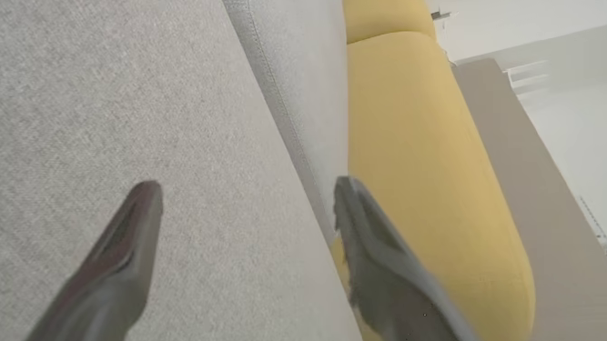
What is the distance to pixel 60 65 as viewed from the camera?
17.1cm

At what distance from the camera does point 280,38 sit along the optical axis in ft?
2.24

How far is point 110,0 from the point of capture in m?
0.21

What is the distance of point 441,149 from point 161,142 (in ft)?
3.28

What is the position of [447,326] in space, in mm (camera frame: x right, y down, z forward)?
(21, 23, 69)

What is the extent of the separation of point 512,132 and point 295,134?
3.607 feet

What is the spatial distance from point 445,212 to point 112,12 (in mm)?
883

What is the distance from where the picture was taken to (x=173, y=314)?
0.711ft

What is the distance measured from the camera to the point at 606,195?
5.272ft

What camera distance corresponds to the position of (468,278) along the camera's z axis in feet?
2.87

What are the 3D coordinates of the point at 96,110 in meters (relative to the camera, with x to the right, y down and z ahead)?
(-0.092, -0.027, 0.186)

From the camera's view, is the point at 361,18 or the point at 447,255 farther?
the point at 361,18

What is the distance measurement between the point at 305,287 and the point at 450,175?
2.386ft

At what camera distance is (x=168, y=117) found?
24.2cm

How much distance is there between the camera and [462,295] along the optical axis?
0.87 meters

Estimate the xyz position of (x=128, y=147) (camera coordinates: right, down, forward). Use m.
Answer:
(-0.083, -0.011, 0.204)

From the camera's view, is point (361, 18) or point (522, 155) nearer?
point (522, 155)

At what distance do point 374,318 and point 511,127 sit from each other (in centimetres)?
167.6

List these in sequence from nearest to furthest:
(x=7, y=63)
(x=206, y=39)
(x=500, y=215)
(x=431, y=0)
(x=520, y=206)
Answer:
(x=7, y=63) → (x=206, y=39) → (x=500, y=215) → (x=520, y=206) → (x=431, y=0)

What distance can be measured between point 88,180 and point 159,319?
3.00 inches

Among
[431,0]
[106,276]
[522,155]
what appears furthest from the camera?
[431,0]

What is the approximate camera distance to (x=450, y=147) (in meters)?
1.15

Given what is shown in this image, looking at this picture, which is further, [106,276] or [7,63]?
[7,63]
